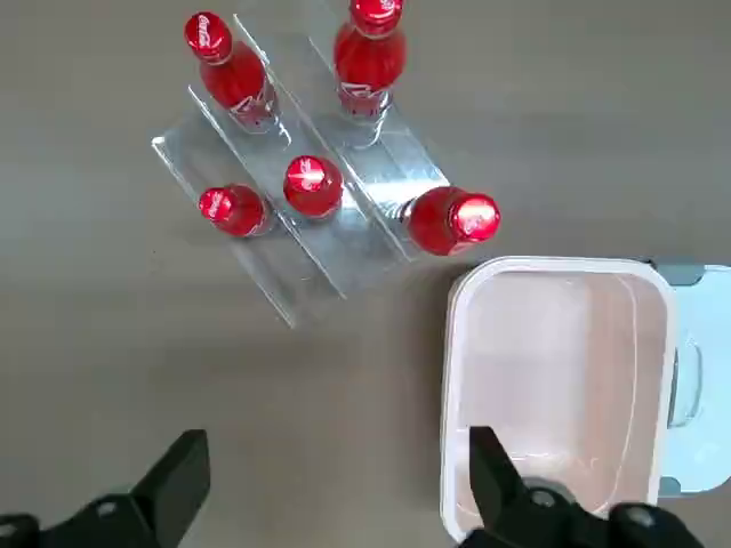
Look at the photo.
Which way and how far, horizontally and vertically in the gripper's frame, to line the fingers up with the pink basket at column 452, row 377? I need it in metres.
Right: 0.095 m; down: 0.084 m.
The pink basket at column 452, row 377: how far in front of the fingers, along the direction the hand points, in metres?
About 0.290 m.
